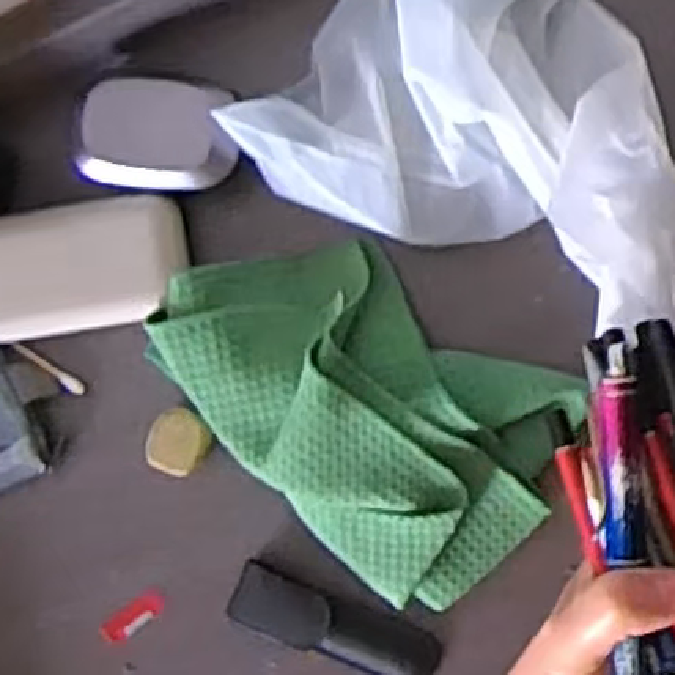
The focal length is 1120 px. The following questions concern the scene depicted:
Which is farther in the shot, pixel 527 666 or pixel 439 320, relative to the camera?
pixel 439 320

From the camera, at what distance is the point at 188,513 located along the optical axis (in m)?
0.533

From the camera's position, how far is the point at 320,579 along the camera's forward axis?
49.9 centimetres

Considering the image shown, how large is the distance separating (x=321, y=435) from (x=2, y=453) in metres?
0.170

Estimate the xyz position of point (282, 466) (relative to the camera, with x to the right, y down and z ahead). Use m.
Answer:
(-0.023, 0.055, 0.474)

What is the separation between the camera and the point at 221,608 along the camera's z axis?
0.530 meters

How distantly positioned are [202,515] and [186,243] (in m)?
0.128

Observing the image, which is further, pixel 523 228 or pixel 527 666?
pixel 523 228

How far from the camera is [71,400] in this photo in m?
0.534

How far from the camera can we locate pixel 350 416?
1.511 feet

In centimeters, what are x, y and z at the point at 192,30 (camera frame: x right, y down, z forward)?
(-6.3, -13.3, 50.5)

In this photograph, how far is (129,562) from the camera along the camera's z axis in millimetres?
534

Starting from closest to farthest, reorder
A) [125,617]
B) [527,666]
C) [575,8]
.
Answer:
[527,666], [575,8], [125,617]

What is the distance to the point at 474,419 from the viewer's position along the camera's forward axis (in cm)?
47.0

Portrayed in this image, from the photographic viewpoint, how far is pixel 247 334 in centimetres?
48.4

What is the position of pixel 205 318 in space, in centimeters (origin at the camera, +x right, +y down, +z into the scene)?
(-5.7, -0.8, 49.0)

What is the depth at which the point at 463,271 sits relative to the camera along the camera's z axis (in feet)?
1.612

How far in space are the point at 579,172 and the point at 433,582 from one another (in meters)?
0.193

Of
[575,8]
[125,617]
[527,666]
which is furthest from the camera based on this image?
[125,617]

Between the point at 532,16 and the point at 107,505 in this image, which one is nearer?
the point at 532,16

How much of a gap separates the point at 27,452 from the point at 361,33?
24.5cm

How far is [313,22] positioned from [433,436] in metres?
0.187

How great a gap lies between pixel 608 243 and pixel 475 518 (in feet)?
0.452
